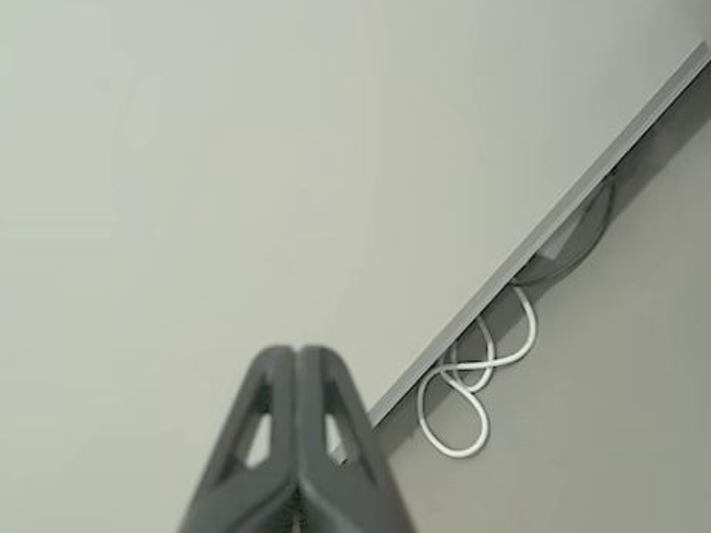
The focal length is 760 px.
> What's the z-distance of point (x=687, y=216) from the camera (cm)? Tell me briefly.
From where the picture was taken, point (x=687, y=216) is about 76.4 centimetres away.
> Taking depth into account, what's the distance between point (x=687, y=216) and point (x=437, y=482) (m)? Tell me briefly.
The segment joining point (x=687, y=216) and point (x=437, y=482) has a length of 0.387 metres.
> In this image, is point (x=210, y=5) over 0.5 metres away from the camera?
Yes
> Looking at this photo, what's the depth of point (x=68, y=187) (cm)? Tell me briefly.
Point (x=68, y=187) lies at roughly 70.4 centimetres from the camera.
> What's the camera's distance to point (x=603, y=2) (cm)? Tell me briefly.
From the lens, point (x=603, y=2) is about 71.1 centimetres away.
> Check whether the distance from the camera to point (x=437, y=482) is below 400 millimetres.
No
